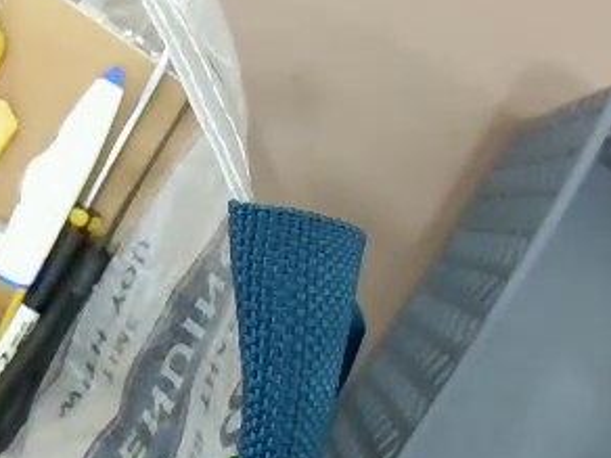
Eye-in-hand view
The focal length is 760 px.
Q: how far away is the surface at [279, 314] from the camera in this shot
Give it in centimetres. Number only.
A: 11.0
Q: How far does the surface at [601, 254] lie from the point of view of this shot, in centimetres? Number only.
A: 40.1
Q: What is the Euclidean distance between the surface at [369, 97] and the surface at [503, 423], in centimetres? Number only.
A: 18.5
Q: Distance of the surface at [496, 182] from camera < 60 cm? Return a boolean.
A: True
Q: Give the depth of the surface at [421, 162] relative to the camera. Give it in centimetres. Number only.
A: 38.8
